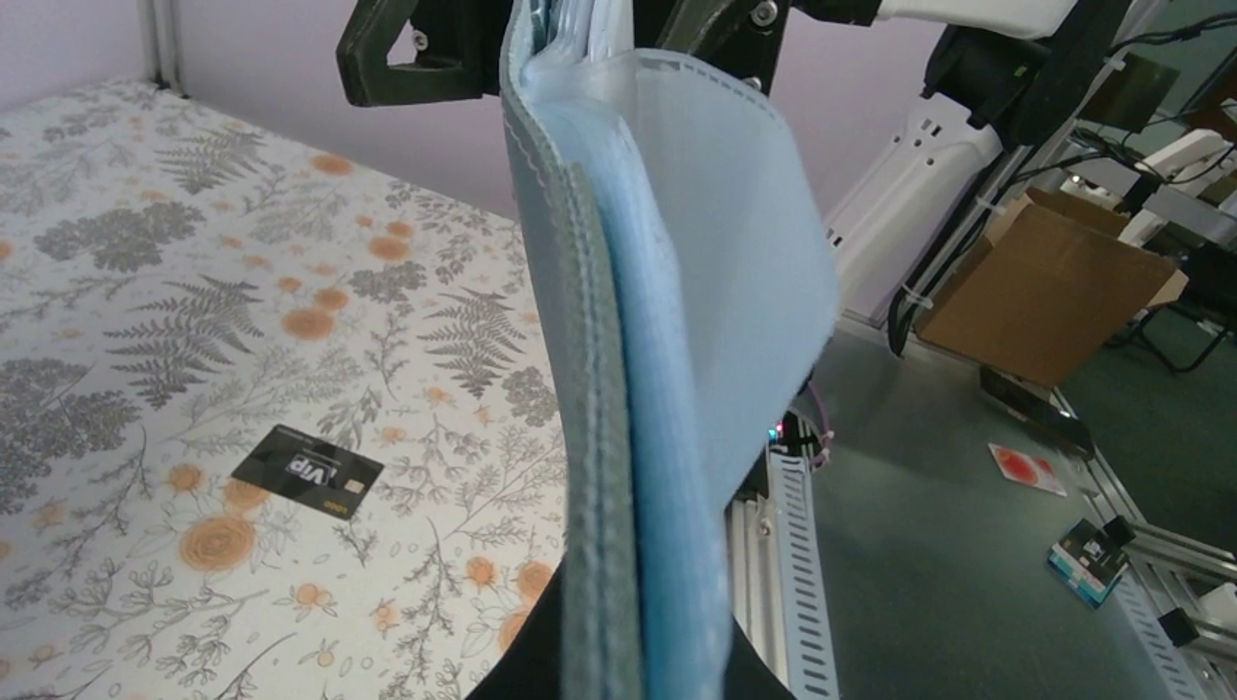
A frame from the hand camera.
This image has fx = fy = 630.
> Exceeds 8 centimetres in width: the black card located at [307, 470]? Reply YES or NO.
NO
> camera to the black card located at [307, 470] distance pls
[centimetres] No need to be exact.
44 centimetres
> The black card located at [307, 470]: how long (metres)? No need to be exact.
0.08 metres
